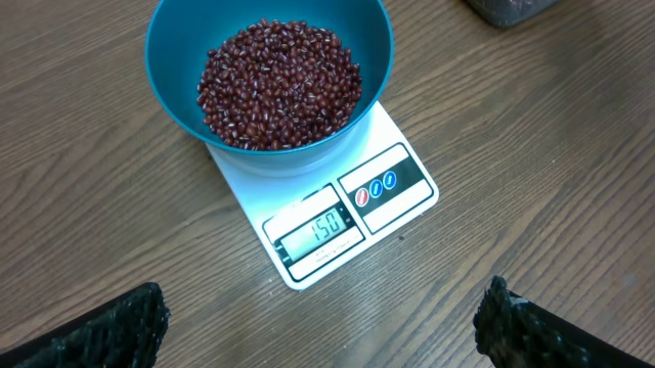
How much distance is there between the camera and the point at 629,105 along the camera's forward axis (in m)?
0.338

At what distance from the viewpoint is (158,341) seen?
0.093m

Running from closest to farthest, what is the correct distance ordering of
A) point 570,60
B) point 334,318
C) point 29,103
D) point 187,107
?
point 187,107
point 334,318
point 29,103
point 570,60

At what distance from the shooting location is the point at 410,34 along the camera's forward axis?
1.161ft

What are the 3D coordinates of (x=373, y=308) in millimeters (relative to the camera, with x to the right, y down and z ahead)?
(36, 102, 274)

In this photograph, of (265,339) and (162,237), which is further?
(162,237)

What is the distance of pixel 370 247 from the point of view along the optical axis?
28.8 centimetres

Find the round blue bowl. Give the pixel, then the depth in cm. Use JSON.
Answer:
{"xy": [175, 61], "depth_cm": 24.7}

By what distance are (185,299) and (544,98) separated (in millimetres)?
390

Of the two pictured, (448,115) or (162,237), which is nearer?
(162,237)

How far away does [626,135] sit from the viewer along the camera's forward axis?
329mm

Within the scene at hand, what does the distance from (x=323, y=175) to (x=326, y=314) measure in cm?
11.5

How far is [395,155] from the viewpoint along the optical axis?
0.292 metres

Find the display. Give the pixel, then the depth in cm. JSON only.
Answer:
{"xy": [326, 225], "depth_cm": 27.5}

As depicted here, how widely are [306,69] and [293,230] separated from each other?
13.4 centimetres

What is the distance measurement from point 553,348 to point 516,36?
0.383 m

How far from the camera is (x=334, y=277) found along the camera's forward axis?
0.280 meters

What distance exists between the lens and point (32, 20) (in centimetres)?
34.4

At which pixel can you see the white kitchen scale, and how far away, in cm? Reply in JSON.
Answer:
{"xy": [394, 189], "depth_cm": 28.6}

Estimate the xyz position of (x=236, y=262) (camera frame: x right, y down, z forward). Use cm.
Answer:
(-7.8, 6.5, 28.1)
